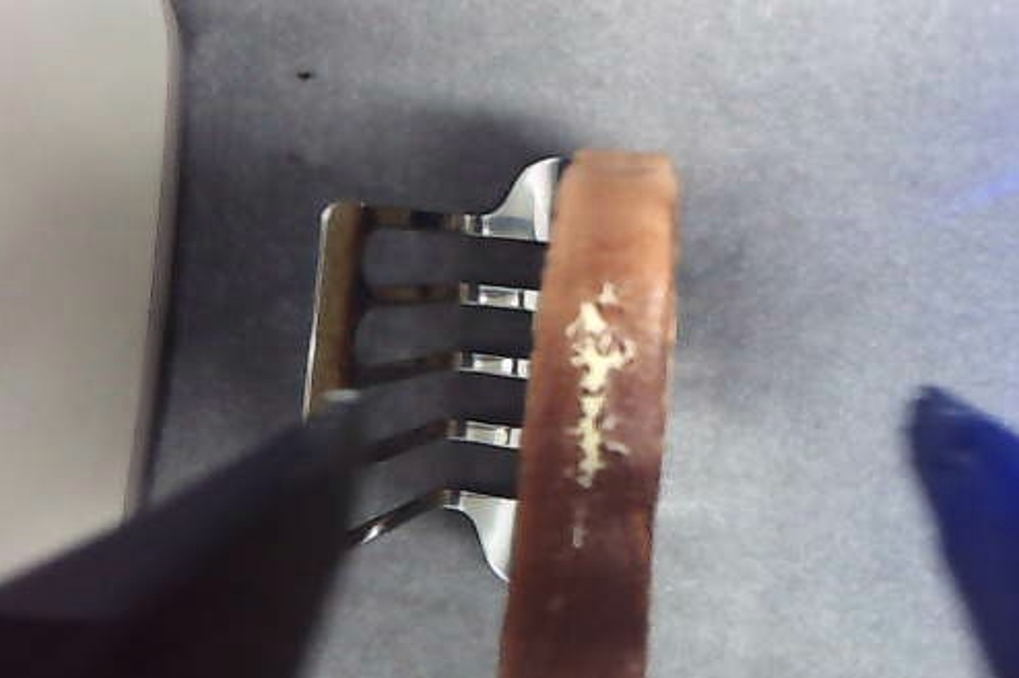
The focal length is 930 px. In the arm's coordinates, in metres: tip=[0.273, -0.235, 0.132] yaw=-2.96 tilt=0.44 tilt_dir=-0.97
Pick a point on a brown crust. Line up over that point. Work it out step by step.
Brown crust: pixel (593, 417)
Spot straight below the gripper: (640, 421)
Offset right in the image: about -0.001 m
Offset up in the image: about 0.003 m
Image right, in the arm's axes = (cos(yaw), sin(yaw)) = (cos(-2.96), sin(-2.96)) = (-0.984, -0.181)
Image up, in the arm's axes = (-sin(yaw), cos(yaw)) = (0.181, -0.984)
Move = offset right * image right + offset up * image up = -0.001 * (-0.984, -0.181) + 0.003 * (0.181, -0.984) = (0.002, -0.003) m
New position = tip + move = (0.273, -0.235) + (0.002, -0.003) = (0.275, -0.238) m
Distance to move = sqrt(0.002^2 + (-0.003)^2) = 0.004 m
Lined up already (within 0.02 m)? 0.004 < 0.02, so yes
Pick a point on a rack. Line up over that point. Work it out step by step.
Rack: pixel (436, 361)
Spot straight below the gripper: (640, 421)
Offset right in the image: about -0.082 m
Offset up in the image: about -0.004 m
Image right, in the arm's axes = (cos(yaw), sin(yaw)) = (cos(-2.96), sin(-2.96)) = (-0.984, -0.181)
Image up, in the arm's axes = (-sin(yaw), cos(yaw)) = (0.181, -0.984)
Move = offset right * image right + offset up * image up = -0.082 * (-0.984, -0.181) + (-0.004) * (0.181, -0.984) = (0.080, 0.019) m
New position = tip + move = (0.273, -0.235) + (0.080, 0.019) = (0.353, -0.216) m
Distance to move = sqrt(0.080^2 + 0.019^2) = 0.082 m
Lined up already (within 0.02 m)? 0.082 >= 0.02, so no
